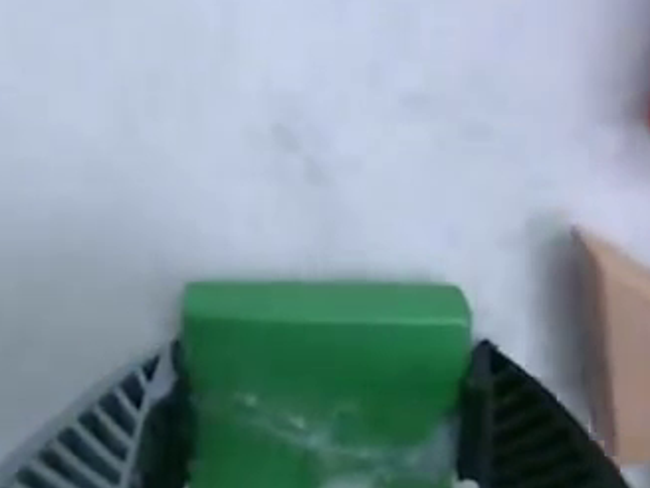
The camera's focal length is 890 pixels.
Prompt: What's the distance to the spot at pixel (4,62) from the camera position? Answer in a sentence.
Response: The spot at pixel (4,62) sits 10.1cm from the camera.

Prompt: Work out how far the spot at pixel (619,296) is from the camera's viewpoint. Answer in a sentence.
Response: The image puts the spot at pixel (619,296) at a depth of 11.3cm.

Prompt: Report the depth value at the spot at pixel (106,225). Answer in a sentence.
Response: The distance from the camera to the spot at pixel (106,225) is 11.1cm.

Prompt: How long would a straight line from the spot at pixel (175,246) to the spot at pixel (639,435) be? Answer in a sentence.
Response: In the real scene, the spot at pixel (175,246) and the spot at pixel (639,435) are separated by 6.4cm, point to point.

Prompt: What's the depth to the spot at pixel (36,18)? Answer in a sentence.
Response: The estimated depth of the spot at pixel (36,18) from the camera is 9.9cm.

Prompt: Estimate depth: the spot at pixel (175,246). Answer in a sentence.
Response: The spot at pixel (175,246) sits 11.3cm from the camera.

